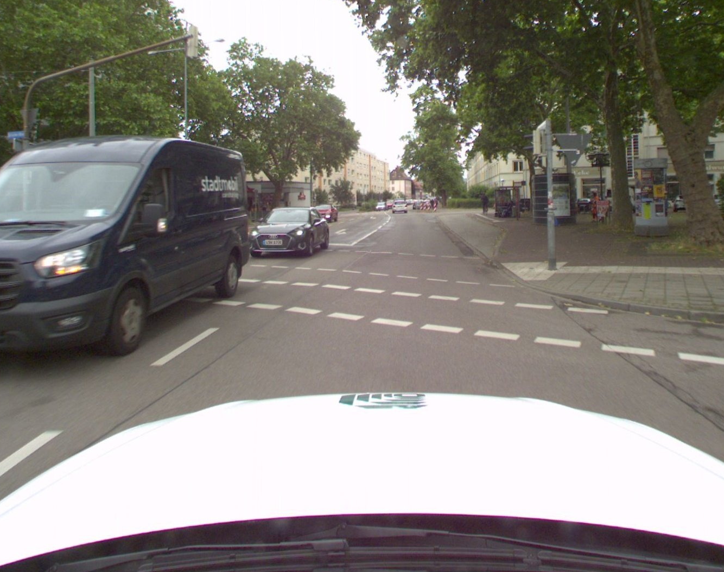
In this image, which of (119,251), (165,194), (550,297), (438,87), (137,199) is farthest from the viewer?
(438,87)

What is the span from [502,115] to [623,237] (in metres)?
13.1

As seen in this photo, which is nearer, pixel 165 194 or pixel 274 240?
pixel 165 194

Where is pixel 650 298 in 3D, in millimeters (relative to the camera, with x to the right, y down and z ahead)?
(4439, 169, 8178)

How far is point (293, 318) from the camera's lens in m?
7.24

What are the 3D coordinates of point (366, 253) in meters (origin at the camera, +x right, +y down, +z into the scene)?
(0.10, -1.07, 16.71)

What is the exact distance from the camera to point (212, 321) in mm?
7228

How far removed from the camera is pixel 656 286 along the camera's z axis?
9.07 m

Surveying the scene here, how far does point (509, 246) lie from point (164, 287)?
13.1m

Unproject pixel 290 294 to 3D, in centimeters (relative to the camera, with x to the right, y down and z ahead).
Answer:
(-125, 11, 928)

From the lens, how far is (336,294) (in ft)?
30.0

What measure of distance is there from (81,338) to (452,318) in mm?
4419

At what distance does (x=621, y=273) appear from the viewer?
35.7 ft

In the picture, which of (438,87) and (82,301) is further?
(438,87)

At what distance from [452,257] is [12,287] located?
481 inches

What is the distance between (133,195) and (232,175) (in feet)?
6.37

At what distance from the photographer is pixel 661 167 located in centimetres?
1779

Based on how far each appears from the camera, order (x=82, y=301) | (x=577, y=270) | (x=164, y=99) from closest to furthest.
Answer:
1. (x=82, y=301)
2. (x=577, y=270)
3. (x=164, y=99)

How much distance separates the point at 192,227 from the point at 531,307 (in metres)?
5.07

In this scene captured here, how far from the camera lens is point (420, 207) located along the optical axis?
241ft

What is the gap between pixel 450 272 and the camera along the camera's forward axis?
12459 millimetres

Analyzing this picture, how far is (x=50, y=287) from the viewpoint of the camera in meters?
4.82

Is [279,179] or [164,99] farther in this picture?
[279,179]
